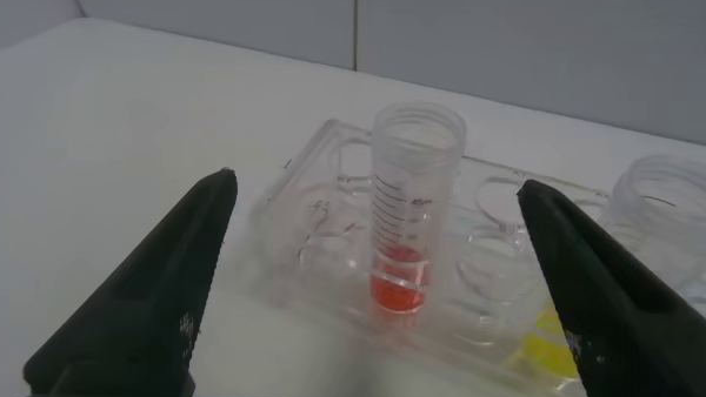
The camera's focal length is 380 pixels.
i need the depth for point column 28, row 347 roughly 19.0 cm
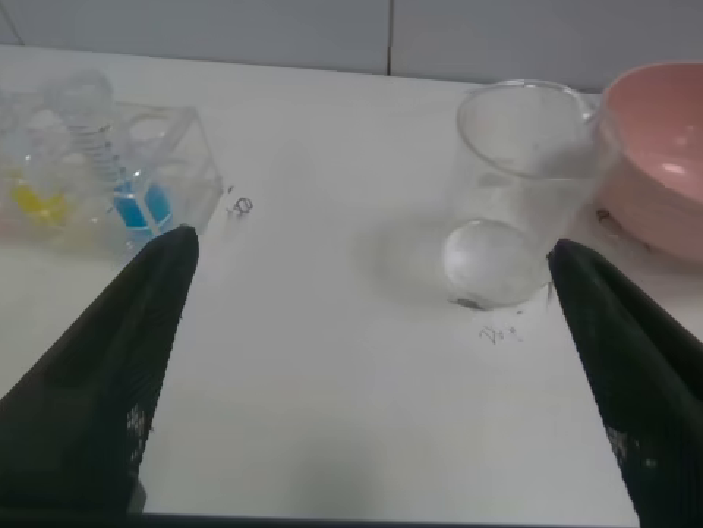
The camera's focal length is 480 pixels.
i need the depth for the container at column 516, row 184 roughly 23.0 cm
